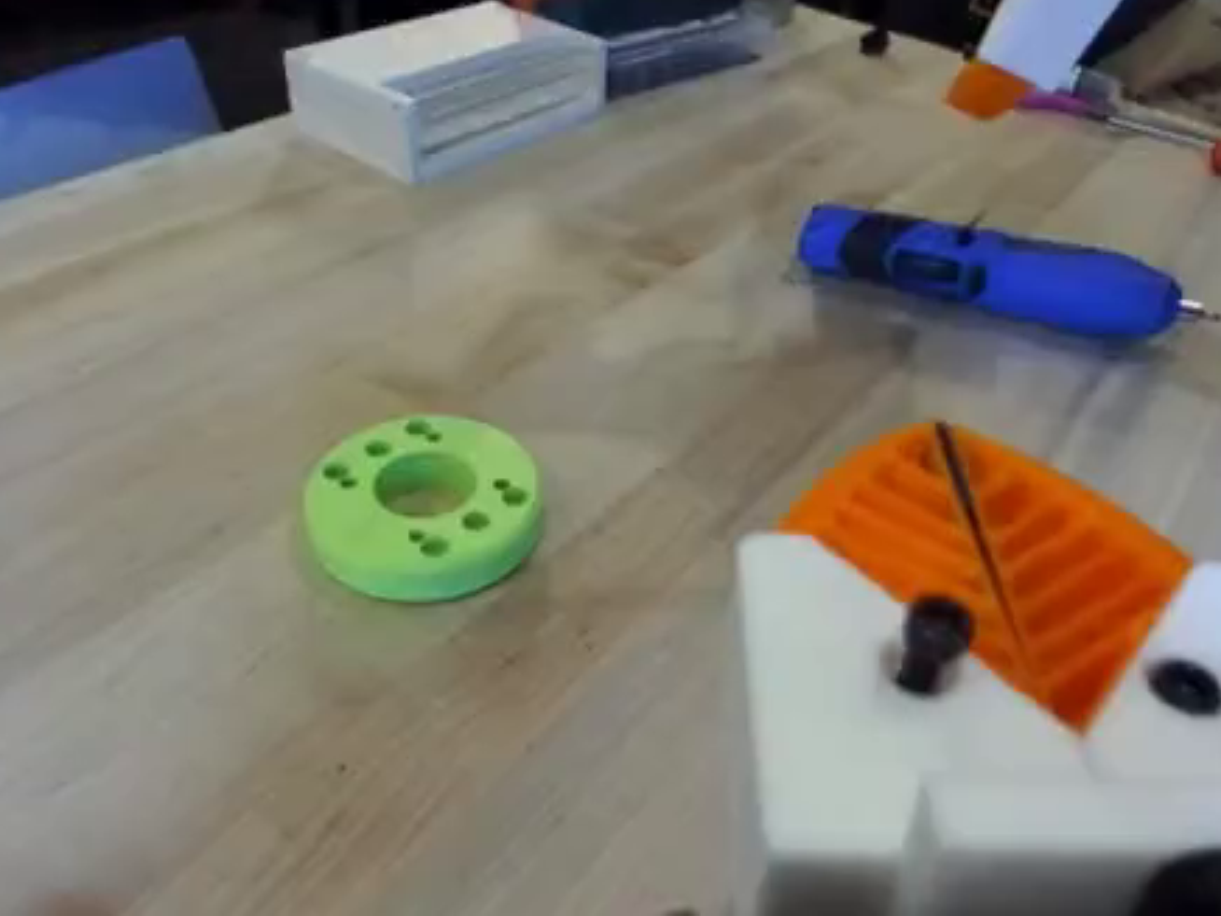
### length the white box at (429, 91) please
I make the white box at (429, 91) about 21.0 cm.

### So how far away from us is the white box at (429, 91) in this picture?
Roughly 62.4 cm.

